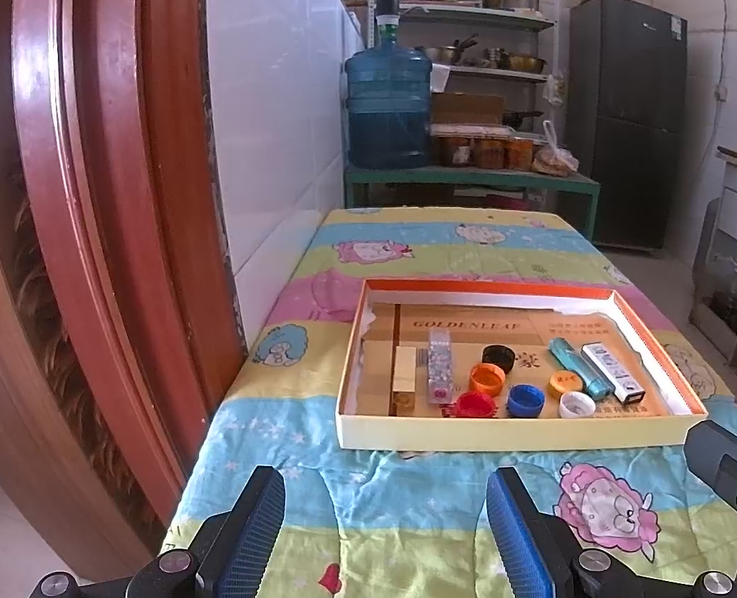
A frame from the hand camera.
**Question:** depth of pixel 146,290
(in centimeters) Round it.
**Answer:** Close to 31 centimeters.

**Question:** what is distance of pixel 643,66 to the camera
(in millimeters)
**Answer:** 1747 millimeters from the camera.

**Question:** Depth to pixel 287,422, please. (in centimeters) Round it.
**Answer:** Looks like 33 centimeters.

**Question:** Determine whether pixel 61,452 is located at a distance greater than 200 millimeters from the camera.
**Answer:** yes

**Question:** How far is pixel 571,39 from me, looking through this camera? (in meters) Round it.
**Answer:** 1.99 meters or so.

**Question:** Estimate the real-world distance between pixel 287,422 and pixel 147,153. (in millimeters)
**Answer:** It's about 230 millimeters.

